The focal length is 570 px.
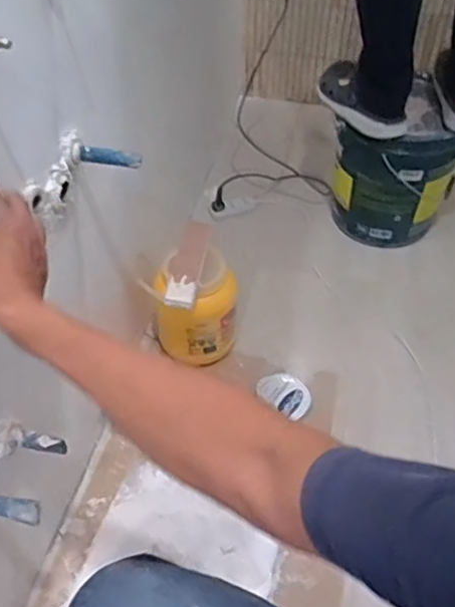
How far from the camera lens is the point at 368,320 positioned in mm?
1247

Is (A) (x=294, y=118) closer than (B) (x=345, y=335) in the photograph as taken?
No

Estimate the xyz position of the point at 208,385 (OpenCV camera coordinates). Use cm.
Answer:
(-1.4, 6.1, 42.6)

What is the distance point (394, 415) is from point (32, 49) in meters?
0.891

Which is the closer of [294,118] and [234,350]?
[234,350]

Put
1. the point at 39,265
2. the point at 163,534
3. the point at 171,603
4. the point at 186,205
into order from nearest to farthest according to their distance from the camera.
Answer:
1. the point at 39,265
2. the point at 171,603
3. the point at 163,534
4. the point at 186,205

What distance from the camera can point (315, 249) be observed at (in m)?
1.414

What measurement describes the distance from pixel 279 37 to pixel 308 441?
5.482 ft

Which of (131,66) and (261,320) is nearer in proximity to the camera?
(131,66)

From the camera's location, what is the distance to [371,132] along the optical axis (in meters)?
1.168

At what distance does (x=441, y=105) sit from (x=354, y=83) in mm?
229

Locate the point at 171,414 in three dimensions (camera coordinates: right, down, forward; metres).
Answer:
(-0.042, 0.084, 0.429)

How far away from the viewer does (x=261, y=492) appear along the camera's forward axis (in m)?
0.387

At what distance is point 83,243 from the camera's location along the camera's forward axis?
874 mm

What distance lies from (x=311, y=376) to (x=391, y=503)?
34.07 inches

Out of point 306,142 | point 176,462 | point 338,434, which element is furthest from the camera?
point 306,142

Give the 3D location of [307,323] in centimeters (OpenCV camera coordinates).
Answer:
(17.4, 4.3, 122.8)

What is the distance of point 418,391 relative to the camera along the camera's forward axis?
3.784 ft

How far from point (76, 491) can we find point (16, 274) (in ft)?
2.060

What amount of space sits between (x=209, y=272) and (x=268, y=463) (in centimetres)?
69.8

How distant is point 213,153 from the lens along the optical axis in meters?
1.612

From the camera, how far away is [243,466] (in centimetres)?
39.6

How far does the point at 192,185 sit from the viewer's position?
153.8cm
